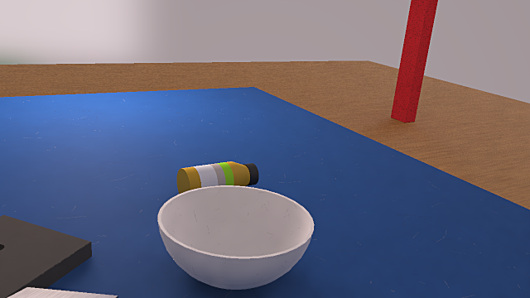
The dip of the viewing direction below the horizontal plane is 19 degrees.
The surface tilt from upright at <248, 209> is 25 degrees.
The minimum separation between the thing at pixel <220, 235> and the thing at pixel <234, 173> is 0.075 m.
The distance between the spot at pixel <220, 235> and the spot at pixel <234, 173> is 0.127 m.
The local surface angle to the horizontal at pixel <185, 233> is 52 degrees.
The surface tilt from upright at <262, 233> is 42 degrees.
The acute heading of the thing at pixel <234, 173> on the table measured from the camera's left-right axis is 33 degrees.
